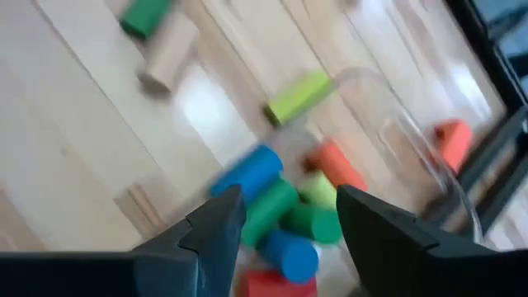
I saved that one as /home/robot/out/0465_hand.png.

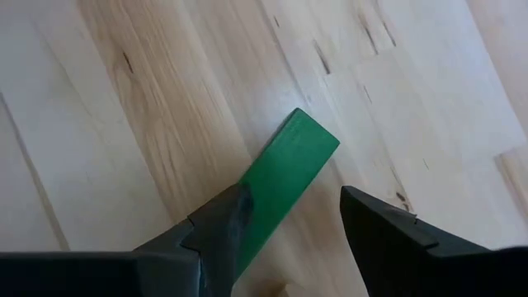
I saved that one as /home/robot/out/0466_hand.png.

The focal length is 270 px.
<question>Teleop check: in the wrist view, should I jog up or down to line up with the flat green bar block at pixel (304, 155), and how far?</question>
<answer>up by 0.6 in</answer>
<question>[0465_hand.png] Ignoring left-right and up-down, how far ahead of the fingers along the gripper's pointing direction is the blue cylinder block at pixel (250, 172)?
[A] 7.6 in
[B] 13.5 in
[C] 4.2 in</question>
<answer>[C]</answer>
